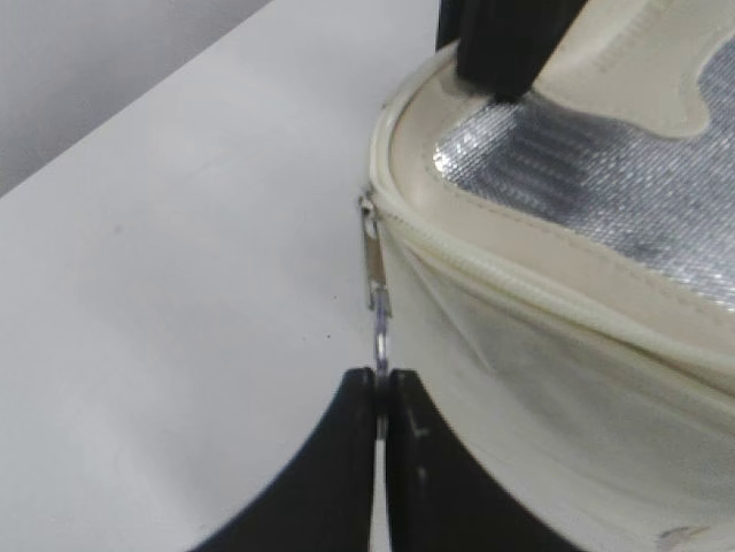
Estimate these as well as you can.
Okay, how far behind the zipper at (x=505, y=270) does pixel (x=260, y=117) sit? 0.257 m
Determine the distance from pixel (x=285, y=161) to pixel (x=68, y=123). 0.165 m
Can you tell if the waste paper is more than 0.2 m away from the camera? not in view
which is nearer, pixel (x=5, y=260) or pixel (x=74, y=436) pixel (x=74, y=436)
